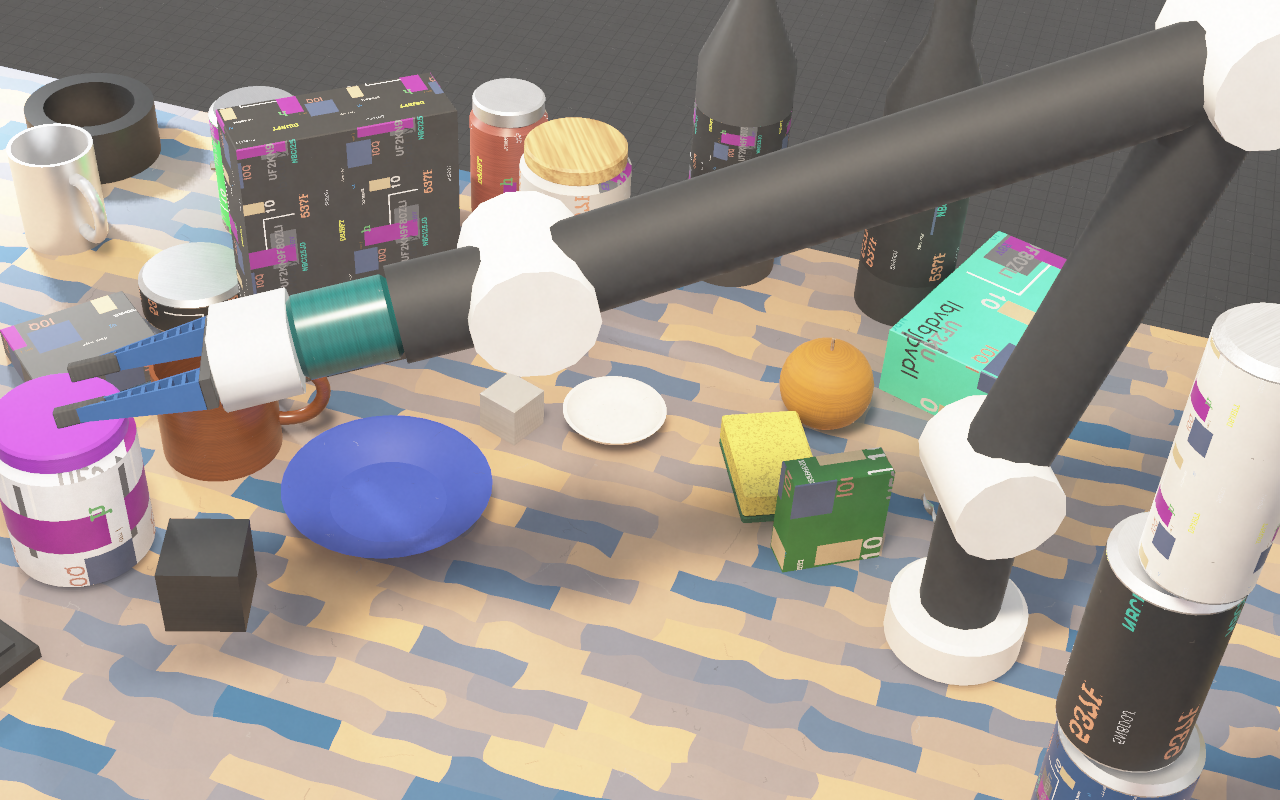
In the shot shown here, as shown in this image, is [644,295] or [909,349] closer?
[644,295]

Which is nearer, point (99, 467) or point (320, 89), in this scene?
point (99, 467)

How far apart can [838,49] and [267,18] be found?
1.20m

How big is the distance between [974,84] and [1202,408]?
0.57 m

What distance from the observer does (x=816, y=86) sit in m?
3.40

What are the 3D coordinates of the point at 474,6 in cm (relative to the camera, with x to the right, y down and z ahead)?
(-35.6, -84.6, 359.6)

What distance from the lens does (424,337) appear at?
33.13 inches

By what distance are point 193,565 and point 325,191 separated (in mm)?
280

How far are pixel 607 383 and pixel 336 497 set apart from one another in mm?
222

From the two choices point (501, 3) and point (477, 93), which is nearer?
point (477, 93)

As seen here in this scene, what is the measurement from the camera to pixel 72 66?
3318mm

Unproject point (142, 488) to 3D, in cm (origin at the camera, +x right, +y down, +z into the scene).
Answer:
(-31.9, 5.7, 107.3)

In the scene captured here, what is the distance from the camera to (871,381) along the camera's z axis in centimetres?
121.0

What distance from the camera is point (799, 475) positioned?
3.530 feet

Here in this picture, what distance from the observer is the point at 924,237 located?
1.28m

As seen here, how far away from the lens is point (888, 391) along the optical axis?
126.8 cm

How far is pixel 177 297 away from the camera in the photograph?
126.0cm
